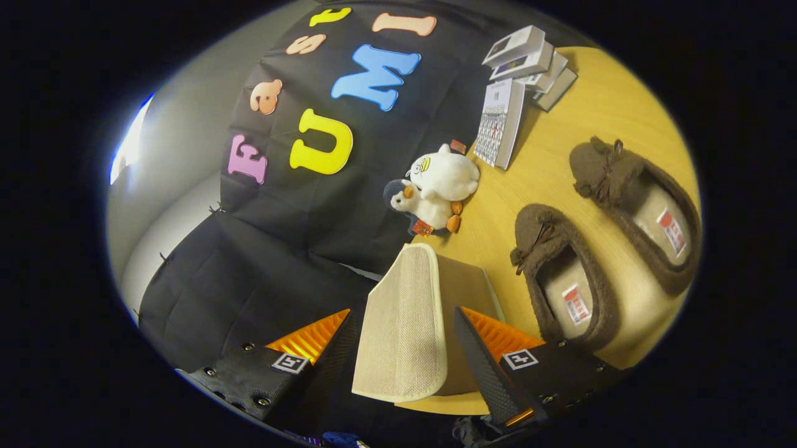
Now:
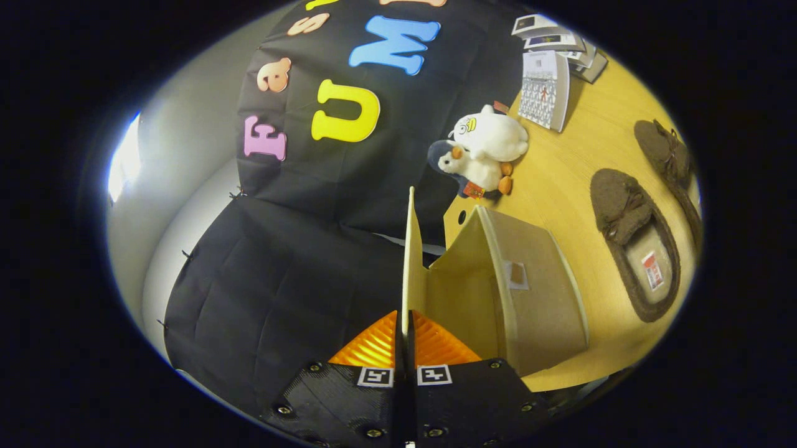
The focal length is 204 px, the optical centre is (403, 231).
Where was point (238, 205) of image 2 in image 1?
[215, 219]
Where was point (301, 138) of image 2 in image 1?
[280, 164]
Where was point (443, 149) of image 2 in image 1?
[396, 188]
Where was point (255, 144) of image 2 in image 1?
[238, 163]
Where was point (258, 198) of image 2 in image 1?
[234, 216]
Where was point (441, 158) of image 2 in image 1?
[394, 197]
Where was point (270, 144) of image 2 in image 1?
[252, 166]
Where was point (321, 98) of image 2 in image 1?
[302, 127]
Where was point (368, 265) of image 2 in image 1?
[330, 292]
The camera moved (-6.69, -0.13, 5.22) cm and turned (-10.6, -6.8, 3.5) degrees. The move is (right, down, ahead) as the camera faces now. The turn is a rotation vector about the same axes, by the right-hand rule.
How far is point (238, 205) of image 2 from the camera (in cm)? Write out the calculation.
In image 1: (215, 219)
Lens distortion: too large to triangulate
Depth by eye ~ 97.9 cm
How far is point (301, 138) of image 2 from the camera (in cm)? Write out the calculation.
In image 1: (280, 164)
Lens distortion: too large to triangulate
Depth by eye ~ 79.7 cm
